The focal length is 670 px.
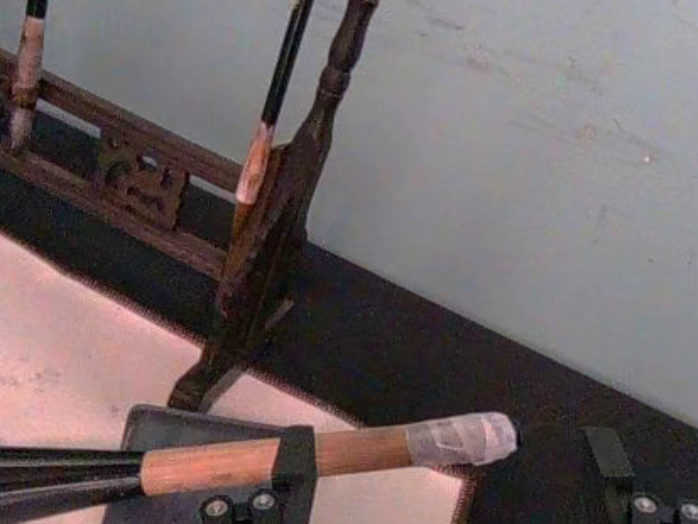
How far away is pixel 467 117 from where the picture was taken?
42.2 cm

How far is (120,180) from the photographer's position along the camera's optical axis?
33.4 centimetres

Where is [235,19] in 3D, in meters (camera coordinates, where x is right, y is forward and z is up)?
(-0.076, 0.456, 0.165)

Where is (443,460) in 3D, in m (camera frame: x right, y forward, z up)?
(0.029, 0.205, -0.061)

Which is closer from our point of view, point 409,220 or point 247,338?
point 247,338

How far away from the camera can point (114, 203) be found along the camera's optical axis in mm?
340

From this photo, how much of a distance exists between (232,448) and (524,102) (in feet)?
0.947

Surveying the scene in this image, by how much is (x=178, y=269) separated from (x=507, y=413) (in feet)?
0.697

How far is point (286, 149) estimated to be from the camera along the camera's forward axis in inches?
11.39

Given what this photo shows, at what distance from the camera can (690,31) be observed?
355 mm

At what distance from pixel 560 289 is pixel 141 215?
271mm

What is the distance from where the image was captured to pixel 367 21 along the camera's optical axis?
0.264 metres

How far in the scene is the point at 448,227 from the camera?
0.456 meters

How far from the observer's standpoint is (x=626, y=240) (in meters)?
0.415

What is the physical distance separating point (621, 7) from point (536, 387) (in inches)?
9.38

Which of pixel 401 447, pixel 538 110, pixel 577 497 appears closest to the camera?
pixel 401 447

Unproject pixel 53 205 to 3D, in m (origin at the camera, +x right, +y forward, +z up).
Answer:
(-0.177, 0.419, 0.035)

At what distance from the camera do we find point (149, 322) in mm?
363

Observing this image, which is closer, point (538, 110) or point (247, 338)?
point (247, 338)

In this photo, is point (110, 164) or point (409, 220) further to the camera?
point (409, 220)

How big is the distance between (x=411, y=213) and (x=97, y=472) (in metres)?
0.297

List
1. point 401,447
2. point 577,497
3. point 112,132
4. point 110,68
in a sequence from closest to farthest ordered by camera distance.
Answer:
point 401,447 < point 112,132 < point 577,497 < point 110,68

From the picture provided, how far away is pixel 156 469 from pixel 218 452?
19mm
